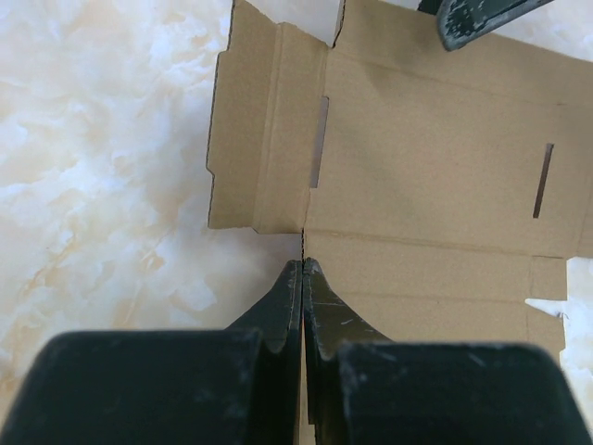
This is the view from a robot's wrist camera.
### From the camera, how far is pixel (195, 101) in mm? Digits only.
184

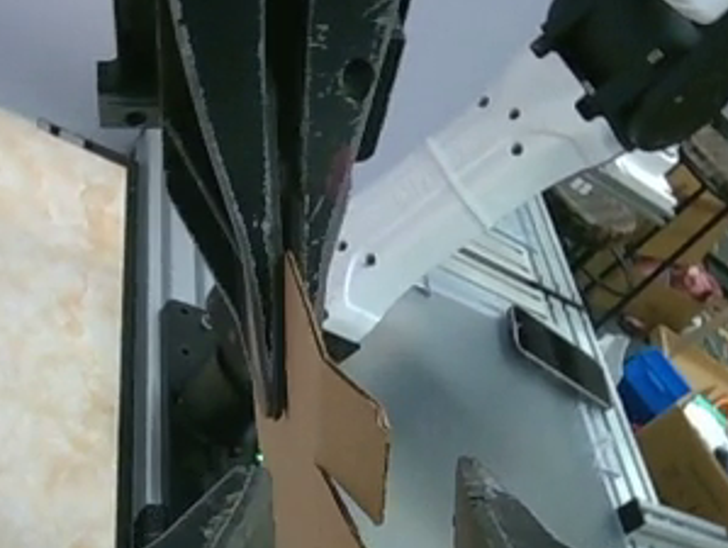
### From the camera, how far is pixel (556, 466) in mm? Digits only.
907

